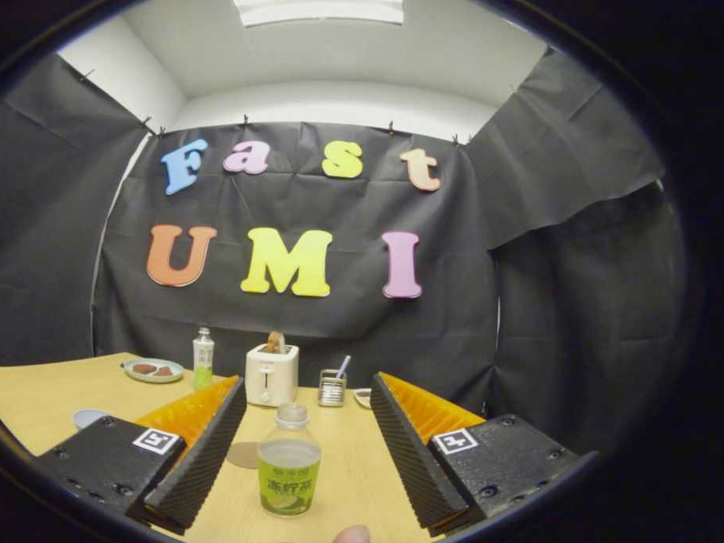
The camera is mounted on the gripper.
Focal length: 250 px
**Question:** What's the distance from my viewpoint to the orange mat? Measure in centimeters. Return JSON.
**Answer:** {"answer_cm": null}

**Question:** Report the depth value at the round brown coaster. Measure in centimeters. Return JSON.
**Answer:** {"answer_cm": 26.5}

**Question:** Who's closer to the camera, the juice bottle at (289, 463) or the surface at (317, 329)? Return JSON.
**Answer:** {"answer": "juice bottle at (289, 463)"}

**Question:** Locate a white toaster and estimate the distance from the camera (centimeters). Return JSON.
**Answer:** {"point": [272, 373], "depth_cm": 51.0}

